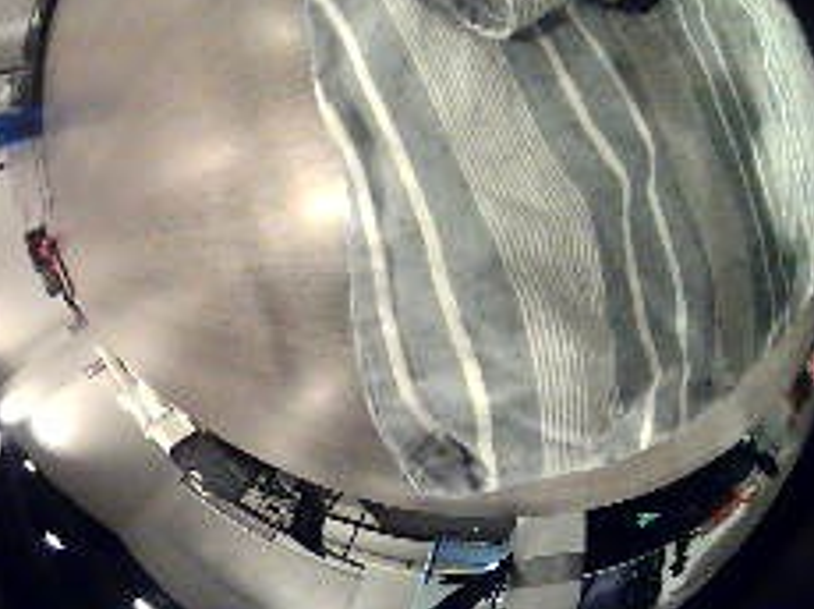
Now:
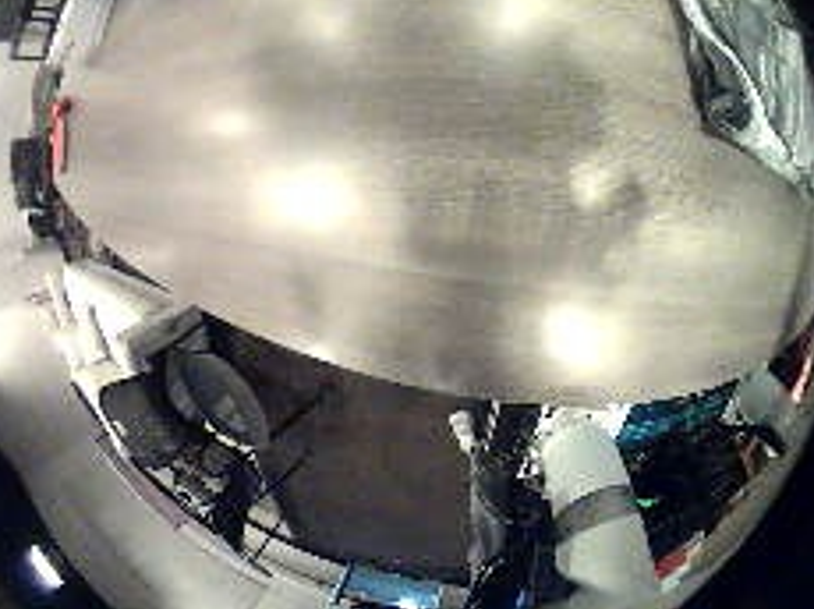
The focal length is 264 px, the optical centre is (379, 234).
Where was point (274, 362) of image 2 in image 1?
hidden
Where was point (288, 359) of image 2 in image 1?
hidden
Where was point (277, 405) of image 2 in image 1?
hidden
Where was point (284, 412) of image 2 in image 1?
hidden
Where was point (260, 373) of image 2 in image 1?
hidden
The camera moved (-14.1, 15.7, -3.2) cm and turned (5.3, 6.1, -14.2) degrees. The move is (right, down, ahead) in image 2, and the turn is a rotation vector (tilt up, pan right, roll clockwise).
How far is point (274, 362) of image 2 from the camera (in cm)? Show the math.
In image 1: hidden, so can't triangulate
Estimated depth ~ 131.7 cm
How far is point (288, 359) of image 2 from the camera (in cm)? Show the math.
In image 1: hidden, so can't triangulate
Estimated depth ~ 128.2 cm
